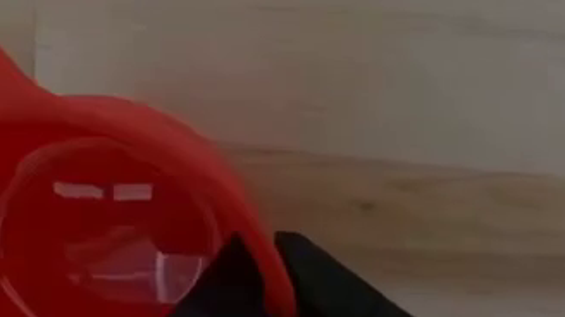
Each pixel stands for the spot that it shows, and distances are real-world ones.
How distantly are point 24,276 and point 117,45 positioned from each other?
0.054m

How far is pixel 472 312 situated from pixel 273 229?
0.153ft

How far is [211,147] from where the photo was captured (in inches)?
4.80

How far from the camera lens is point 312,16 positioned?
118 millimetres

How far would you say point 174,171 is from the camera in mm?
115

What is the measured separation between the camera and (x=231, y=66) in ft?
0.395

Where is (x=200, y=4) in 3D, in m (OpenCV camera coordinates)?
(-0.018, -0.033, 0.119)

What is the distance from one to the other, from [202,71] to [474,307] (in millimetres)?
78

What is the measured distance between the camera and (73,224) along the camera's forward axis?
117 millimetres

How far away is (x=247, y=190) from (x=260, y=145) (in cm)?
1.1

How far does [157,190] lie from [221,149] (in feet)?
0.056

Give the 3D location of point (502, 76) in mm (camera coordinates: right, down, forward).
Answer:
(44, -16, 117)

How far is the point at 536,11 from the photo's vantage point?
0.376 feet

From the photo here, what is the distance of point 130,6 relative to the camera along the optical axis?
120mm

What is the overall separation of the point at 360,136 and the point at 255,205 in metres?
0.027

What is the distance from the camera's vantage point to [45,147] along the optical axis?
0.368 feet

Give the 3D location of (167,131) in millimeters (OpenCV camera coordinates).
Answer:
(-25, -6, 117)

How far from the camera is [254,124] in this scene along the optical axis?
122mm
